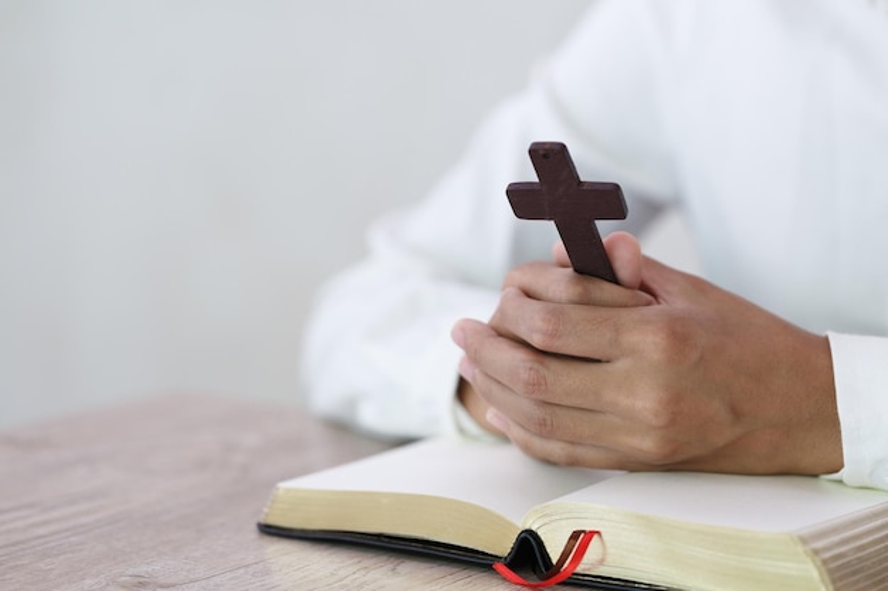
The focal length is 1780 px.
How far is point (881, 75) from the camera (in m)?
0.99
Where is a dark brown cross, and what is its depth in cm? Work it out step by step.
Pixel: (569, 206)
Opposite edges: (529, 149), (616, 281)
Size in pixels = √((616 - 529)² + (281 - 149)²) = 158 px
Real size ≈ 6.6 cm
Depth = focal length × real size / size in pixels = 1780 × 6.6 / 158 = 74.4 cm
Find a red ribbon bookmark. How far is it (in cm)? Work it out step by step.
Pixel: (559, 566)
Opposite edges: (512, 583), (599, 533)
Size in pixels = √((599 - 512)² + (583 - 533)²) = 100 px
Real size ≈ 4.1 cm
Depth = focal length × real size / size in pixels = 1780 × 4.1 / 100 = 73.0 cm
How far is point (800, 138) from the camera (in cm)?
102.1
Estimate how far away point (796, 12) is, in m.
1.03
